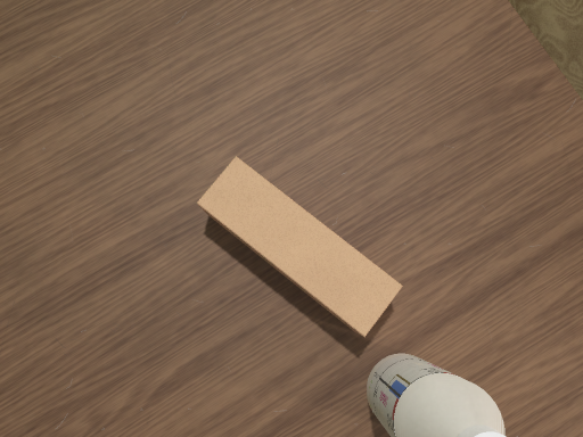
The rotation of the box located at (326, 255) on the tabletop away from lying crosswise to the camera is 38°.
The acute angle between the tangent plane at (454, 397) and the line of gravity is 26°.
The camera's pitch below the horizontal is 81°.
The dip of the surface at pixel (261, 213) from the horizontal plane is 0°.
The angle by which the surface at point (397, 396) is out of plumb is 0°.
